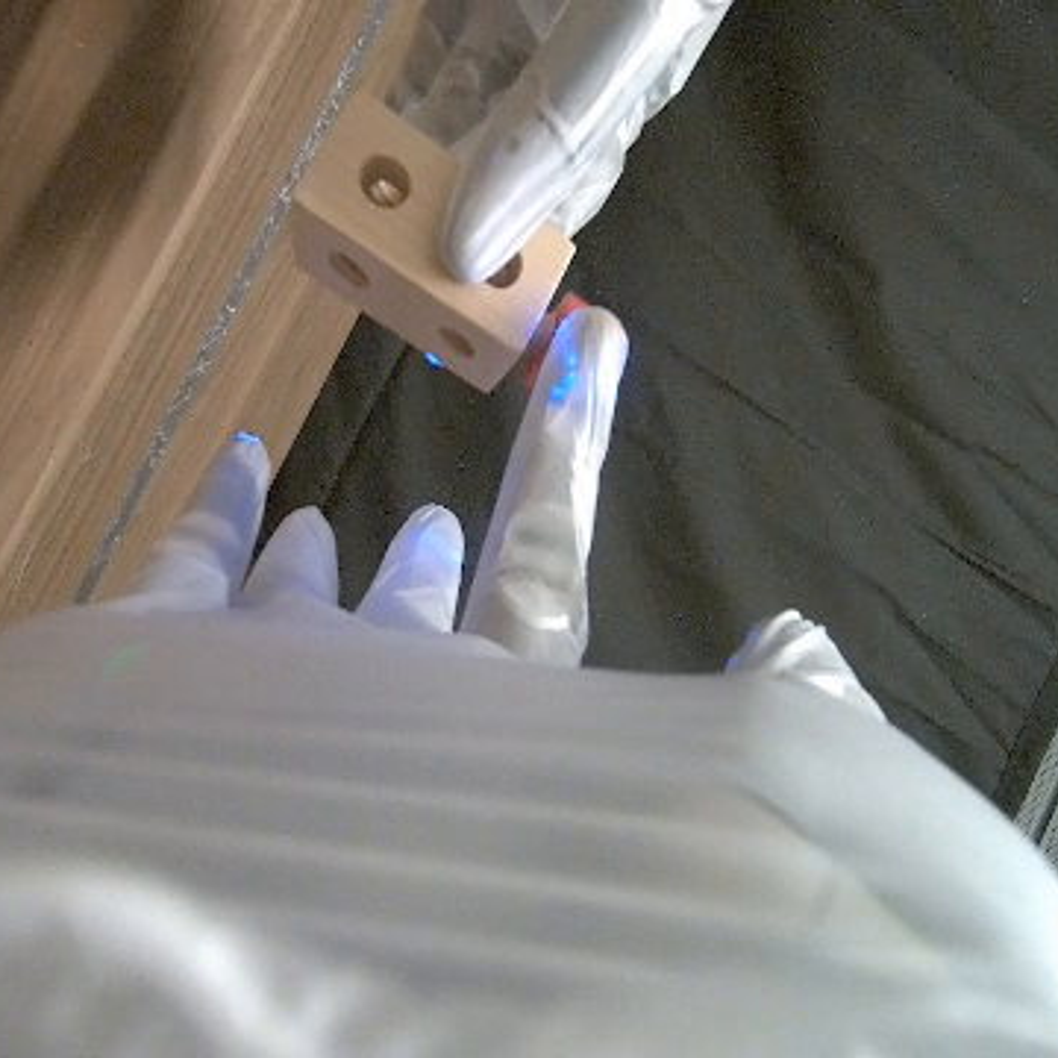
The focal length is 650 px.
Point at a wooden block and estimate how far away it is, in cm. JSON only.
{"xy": [383, 171], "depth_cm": 13.1}
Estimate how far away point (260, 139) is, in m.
0.318
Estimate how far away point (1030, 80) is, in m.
0.668
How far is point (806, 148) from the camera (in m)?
0.660
